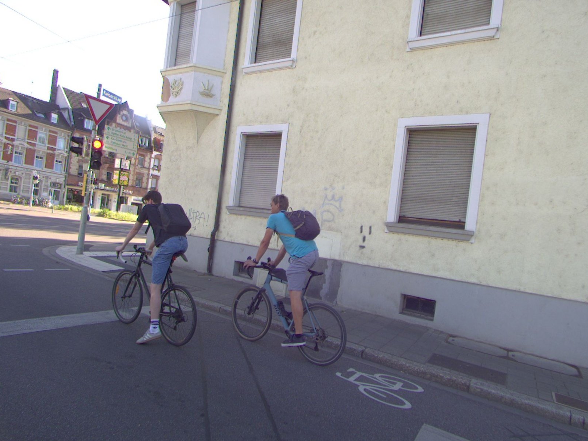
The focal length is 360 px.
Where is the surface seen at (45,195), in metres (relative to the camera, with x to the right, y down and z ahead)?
(-35.87, -3.47, 53.08)

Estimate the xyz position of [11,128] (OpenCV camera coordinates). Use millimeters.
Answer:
(-37581, -11794, 49170)

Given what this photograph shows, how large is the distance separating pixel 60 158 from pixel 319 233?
202 ft

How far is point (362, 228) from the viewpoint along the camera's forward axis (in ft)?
23.1

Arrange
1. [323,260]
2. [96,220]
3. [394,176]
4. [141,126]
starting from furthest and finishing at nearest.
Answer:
[141,126]
[96,220]
[394,176]
[323,260]

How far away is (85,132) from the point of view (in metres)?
56.8

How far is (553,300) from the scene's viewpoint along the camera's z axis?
5.33 meters

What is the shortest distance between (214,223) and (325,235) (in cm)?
532

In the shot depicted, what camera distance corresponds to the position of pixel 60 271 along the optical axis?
25.6 ft

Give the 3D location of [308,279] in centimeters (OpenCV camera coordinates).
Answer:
(18, 68, 430)

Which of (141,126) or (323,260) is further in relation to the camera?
(141,126)

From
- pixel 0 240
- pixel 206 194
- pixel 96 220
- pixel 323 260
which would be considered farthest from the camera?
pixel 96 220

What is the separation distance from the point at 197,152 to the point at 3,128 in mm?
53656

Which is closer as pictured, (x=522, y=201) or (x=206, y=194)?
(x=522, y=201)

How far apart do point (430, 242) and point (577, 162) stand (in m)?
2.41

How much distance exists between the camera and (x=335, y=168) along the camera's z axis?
749 cm

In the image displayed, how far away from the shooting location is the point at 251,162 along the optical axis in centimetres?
891

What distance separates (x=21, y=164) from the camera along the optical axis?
166 ft

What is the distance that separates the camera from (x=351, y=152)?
730cm

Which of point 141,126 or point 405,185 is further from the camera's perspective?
point 141,126

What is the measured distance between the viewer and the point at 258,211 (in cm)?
830

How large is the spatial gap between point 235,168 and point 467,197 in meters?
5.26

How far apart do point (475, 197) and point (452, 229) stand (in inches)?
24.9
